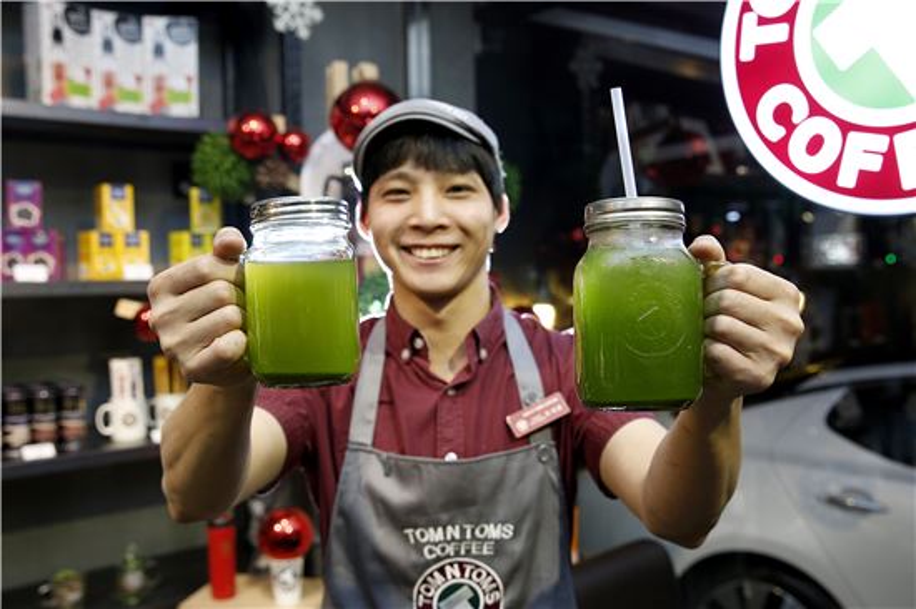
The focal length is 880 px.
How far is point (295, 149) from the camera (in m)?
2.805
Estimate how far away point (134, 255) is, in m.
2.762
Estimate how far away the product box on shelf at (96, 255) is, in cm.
272.7
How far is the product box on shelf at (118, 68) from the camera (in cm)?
273.2
